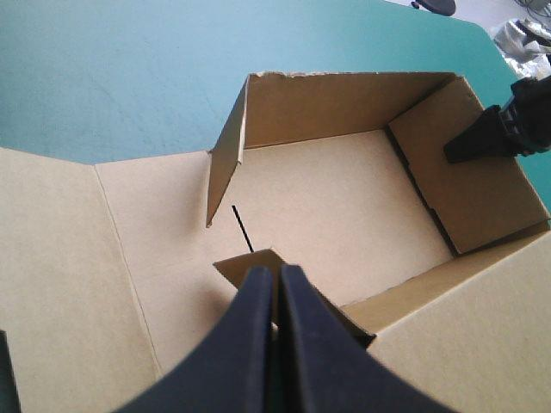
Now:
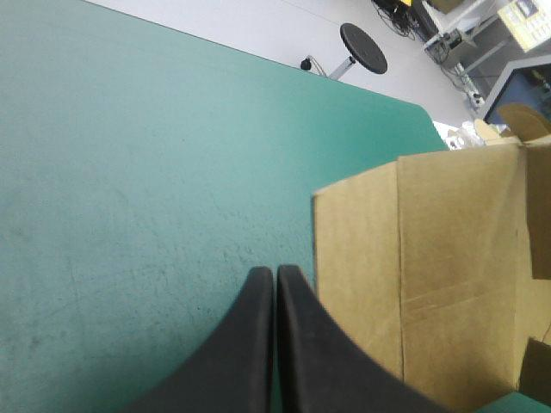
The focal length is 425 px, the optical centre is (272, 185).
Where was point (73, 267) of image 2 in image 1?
[51, 153]
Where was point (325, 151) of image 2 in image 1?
[347, 64]
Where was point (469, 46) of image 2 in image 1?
out of view
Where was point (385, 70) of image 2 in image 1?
[453, 13]
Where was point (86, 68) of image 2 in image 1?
out of view
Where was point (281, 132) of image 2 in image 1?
[295, 44]
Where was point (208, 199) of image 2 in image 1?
[203, 102]
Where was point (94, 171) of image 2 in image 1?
[78, 70]
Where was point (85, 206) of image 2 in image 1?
[67, 100]
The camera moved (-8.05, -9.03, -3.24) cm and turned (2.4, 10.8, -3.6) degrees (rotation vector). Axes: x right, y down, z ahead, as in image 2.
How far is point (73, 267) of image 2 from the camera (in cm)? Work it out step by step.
In image 1: (51, 153)
Lens distortion: small
With the camera's turn undone = (51, 153) rotated by (-2.4, -10.8, 3.6) degrees = (-60, 150)
Shift in x = -60 - 73 = -133 px
Pixels from centre = -60 - 272 = -332 px
Depth = (focal length * move right - pixels from centre * move ahead) / shift = (425 * (-8.05) - (-332) * (-3.24)) / (-133) = (-3421.25 - 1075.68) / (-133) = -4496.93 / (-133) = 33.8 cm
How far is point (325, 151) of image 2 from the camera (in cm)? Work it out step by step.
In image 1: (347, 64)
Lens distortion: small
With the camera's turn undone = (347, 64) rotated by (-2.4, -10.8, 3.6) degrees = (272, 87)
Shift in y = 87 - 151 = -64 px
Pixels from centre = 87 - 185 = -98 px
Depth = (focal length * move down - pixels from centre * move ahead) / shift = (425 * (-9.03) - (-98) * (-3.24)) / (-64) = (-3837.75 - 317.52) / (-64) = -4155.27 / (-64) = 64.9 cm
